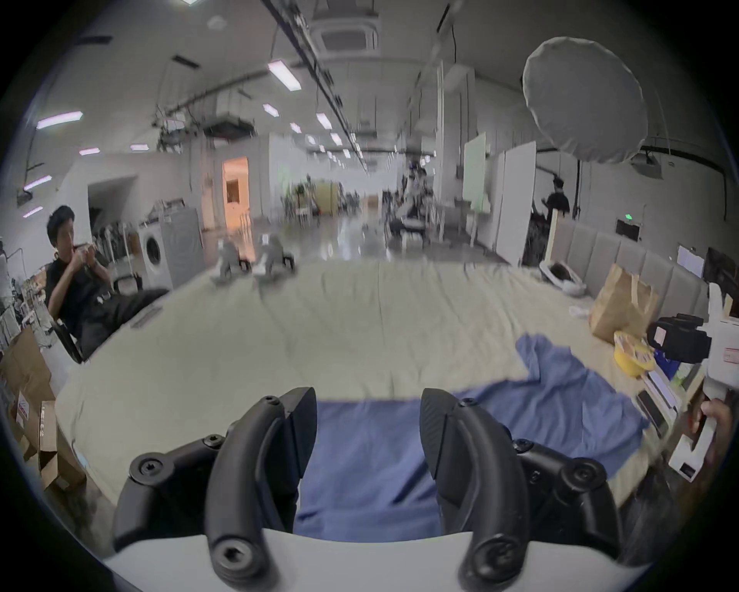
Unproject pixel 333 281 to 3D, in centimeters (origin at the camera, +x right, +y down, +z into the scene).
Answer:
(-13.3, -6.0, 81.1)

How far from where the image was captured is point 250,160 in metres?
5.295

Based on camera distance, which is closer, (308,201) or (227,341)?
(227,341)

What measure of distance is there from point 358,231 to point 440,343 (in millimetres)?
4534

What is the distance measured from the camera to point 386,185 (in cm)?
636.7

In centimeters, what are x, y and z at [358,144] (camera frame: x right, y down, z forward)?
(-36.7, -492.1, 596.6)

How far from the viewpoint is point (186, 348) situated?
0.411m

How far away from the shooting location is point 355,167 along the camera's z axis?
6221 mm

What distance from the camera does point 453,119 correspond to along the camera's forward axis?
4.294 metres

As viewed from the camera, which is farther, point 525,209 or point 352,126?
point 352,126

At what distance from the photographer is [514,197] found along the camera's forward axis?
8.278 feet

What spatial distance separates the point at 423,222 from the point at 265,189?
16.243 feet

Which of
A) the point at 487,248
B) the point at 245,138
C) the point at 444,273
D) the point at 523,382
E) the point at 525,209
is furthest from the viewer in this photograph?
the point at 245,138

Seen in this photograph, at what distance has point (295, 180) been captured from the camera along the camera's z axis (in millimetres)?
6231

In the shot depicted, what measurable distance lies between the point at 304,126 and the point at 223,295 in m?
7.520

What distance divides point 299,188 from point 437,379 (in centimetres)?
635.6

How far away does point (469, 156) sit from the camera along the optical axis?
3.555m

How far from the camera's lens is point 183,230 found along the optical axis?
1.709 m

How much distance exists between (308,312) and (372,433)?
15.35 inches

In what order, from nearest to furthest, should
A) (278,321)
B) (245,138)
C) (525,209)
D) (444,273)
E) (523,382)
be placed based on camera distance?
(523,382) → (278,321) → (444,273) → (525,209) → (245,138)

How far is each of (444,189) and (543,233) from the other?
9.587ft

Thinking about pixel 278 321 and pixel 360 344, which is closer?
pixel 360 344

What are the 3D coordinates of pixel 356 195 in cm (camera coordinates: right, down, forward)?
(-42.0, -322.4, 644.5)
